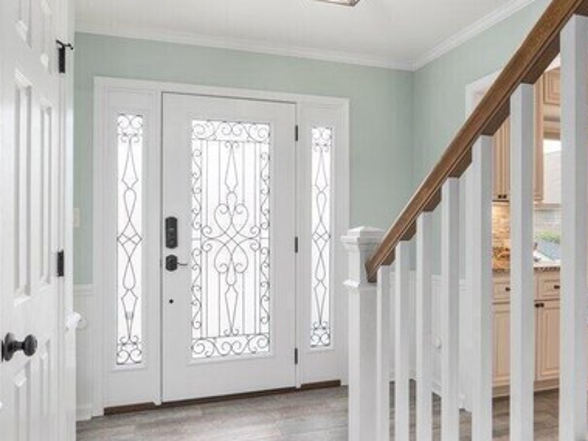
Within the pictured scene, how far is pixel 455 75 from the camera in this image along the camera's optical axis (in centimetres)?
347

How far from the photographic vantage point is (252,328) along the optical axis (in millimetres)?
3581

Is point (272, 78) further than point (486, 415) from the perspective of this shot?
Yes

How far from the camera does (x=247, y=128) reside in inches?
140

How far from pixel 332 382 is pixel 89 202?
212 cm

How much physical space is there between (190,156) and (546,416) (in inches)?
110

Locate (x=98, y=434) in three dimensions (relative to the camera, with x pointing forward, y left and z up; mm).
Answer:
(2982, 1127, -1231)

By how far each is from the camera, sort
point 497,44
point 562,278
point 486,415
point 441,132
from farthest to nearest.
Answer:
1. point 441,132
2. point 497,44
3. point 486,415
4. point 562,278

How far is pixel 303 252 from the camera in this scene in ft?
12.0

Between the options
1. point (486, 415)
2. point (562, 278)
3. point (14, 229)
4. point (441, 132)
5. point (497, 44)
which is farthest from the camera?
point (441, 132)

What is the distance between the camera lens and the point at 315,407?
332 centimetres

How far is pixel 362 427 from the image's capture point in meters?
1.52

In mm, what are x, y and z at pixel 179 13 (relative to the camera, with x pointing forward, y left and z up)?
(3099, 710, 1288)

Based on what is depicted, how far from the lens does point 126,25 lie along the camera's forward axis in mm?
3281

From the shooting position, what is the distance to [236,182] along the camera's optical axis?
3.51 meters

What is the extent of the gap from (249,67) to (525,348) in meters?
3.03

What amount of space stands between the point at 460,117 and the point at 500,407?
1.95 meters

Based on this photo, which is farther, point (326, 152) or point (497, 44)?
point (326, 152)

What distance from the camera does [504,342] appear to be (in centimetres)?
332

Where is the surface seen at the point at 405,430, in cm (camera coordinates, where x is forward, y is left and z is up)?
(140, -31, -58)

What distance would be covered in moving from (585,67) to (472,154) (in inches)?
12.1

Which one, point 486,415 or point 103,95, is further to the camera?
point 103,95

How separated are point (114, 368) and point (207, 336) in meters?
0.61
